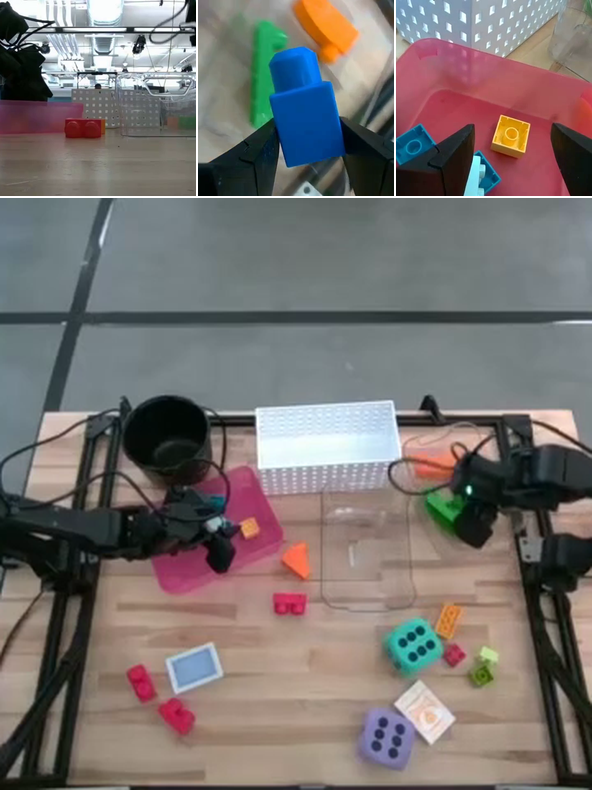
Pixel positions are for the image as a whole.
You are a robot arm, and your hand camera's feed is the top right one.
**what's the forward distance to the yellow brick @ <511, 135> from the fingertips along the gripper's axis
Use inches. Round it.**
2 in.

